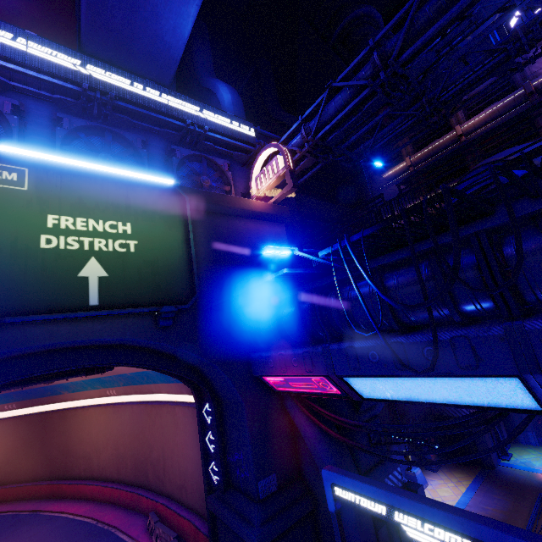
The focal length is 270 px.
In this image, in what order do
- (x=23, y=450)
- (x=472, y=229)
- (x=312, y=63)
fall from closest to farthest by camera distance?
(x=472, y=229) → (x=23, y=450) → (x=312, y=63)

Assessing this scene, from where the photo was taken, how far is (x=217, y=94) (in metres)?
25.2

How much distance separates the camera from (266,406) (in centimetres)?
1265

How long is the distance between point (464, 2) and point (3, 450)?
4911 centimetres

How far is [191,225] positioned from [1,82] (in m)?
10.4

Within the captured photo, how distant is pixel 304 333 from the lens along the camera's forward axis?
999cm

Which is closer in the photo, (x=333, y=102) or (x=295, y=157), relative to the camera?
(x=333, y=102)

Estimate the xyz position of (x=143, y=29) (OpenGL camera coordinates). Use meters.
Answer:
(-10.38, 19.68, -22.06)

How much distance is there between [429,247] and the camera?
6.40 metres

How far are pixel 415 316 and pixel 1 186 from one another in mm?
13203

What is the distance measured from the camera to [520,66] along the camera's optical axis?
16062 mm

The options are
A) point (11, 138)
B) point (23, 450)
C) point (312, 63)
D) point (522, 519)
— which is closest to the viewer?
point (11, 138)

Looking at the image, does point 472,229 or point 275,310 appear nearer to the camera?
point 472,229

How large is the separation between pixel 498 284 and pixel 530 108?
338 cm

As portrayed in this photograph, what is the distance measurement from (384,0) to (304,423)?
237 feet

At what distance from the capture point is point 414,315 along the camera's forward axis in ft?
23.6

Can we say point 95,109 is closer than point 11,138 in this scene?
No

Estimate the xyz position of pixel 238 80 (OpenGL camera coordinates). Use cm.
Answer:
(-516, 3024, -4291)

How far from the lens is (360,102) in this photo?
14148 millimetres

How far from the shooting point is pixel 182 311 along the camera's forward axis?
11.6 m

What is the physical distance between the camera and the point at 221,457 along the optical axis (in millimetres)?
13250

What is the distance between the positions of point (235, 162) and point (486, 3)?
1491 centimetres

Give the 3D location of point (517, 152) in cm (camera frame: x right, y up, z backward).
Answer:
(483, 233, -532)
